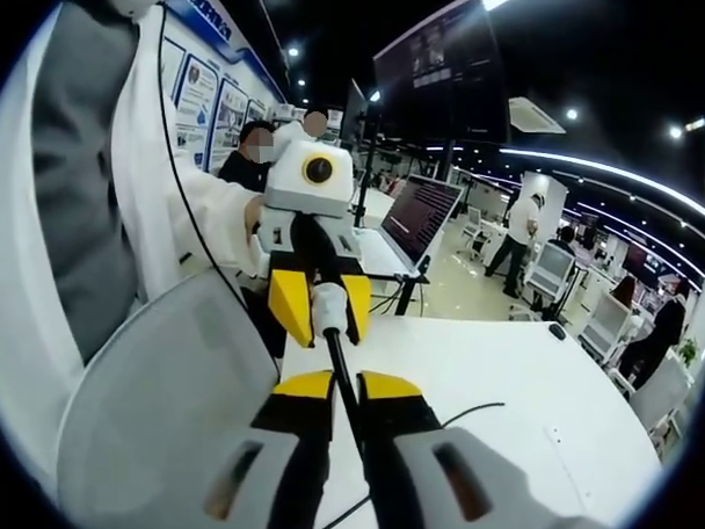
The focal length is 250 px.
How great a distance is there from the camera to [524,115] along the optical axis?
6.826ft

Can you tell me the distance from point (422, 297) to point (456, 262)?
170.3 cm

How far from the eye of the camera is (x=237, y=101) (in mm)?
2134

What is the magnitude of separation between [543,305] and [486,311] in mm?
949

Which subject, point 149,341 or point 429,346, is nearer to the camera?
point 149,341

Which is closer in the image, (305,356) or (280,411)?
(280,411)

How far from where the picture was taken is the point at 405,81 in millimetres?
557

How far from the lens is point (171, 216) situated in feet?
0.814

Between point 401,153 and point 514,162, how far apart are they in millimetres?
2905

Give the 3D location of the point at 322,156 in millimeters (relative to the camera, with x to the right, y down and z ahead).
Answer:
(-24, -89, 185)

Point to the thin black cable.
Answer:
(341, 379)

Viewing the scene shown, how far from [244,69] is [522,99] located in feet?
10.497

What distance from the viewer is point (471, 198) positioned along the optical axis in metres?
5.074

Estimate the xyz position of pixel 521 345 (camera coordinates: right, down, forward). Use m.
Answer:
(0.567, 0.271, 0.643)

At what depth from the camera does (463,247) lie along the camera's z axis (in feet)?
14.669

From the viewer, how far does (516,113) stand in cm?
213.7

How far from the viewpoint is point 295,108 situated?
12.002ft

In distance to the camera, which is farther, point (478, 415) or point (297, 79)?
point (297, 79)
